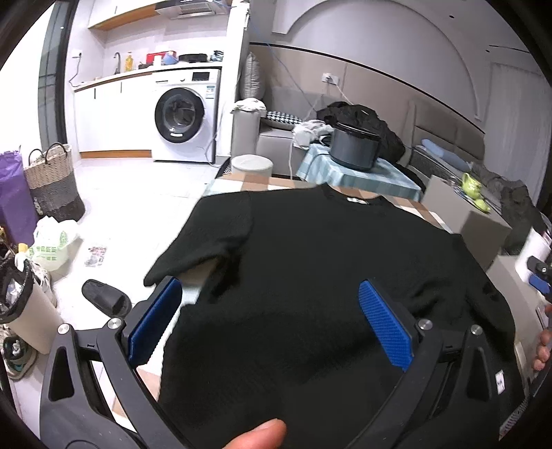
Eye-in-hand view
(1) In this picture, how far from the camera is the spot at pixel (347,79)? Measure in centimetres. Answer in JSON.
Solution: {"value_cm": 200.3}
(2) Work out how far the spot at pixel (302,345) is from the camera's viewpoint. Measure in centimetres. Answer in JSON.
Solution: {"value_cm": 21.1}
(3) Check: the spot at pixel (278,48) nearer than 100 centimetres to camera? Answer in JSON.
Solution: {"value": false}
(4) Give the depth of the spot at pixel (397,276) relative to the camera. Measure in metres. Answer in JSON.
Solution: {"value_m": 0.358}
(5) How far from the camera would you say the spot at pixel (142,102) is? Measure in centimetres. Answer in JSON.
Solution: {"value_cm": 168.7}
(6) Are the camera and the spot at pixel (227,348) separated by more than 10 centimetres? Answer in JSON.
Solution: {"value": true}
